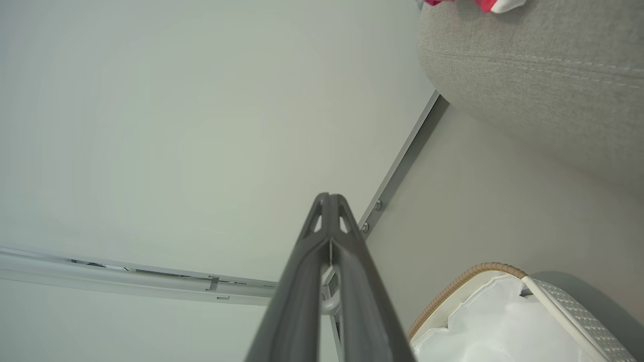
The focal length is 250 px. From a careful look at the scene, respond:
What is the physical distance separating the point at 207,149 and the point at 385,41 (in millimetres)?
510

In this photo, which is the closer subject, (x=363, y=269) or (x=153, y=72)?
(x=363, y=269)

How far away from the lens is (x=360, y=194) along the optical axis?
78.9 centimetres

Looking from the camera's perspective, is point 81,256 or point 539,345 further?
point 81,256

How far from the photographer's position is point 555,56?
160mm

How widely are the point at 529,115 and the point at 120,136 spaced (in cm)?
75.1

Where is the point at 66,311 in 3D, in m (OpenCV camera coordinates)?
(-0.620, 0.318, 0.563)

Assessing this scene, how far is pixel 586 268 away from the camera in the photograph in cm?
34.4

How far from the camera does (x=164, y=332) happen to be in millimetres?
615

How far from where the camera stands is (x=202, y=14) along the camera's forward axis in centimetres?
48.8

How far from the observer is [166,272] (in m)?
0.79

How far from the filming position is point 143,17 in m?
0.47

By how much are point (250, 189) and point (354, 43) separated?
46.6 centimetres

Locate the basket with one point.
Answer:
(578, 311)

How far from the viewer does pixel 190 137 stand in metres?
0.61

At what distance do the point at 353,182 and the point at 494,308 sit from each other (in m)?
0.46

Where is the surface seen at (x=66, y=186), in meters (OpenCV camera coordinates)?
(-0.648, 0.014, 0.600)
